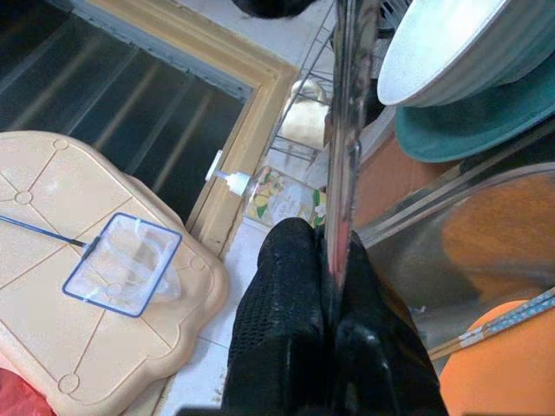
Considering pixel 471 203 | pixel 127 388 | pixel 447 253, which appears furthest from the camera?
pixel 127 388

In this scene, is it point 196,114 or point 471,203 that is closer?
point 471,203

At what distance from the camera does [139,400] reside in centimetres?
43.8

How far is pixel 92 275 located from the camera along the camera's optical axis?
439mm

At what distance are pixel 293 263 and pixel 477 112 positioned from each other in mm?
246

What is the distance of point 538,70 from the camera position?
0.223 meters

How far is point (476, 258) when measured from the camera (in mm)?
312

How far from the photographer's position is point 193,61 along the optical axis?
2.509ft

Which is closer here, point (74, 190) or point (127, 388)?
point (127, 388)

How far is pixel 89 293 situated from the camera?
1.379 ft

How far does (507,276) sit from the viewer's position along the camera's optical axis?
31.7 cm

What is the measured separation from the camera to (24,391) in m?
0.414

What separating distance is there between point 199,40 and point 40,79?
31.9 cm

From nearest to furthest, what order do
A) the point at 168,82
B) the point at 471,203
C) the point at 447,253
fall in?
1. the point at 471,203
2. the point at 447,253
3. the point at 168,82

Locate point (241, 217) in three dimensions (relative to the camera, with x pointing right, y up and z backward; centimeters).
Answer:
(-6.7, -1.2, -58.8)

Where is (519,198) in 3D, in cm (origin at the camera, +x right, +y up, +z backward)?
(15.7, 0.8, -22.8)

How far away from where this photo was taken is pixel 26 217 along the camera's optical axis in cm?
48.9

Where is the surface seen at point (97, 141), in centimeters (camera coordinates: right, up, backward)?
(-34.2, 12.8, -64.3)

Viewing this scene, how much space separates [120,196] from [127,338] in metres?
0.217

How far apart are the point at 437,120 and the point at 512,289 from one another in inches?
7.19

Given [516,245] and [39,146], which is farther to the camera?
[39,146]

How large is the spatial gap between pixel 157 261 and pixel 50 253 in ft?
0.497

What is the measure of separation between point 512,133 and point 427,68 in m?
0.151
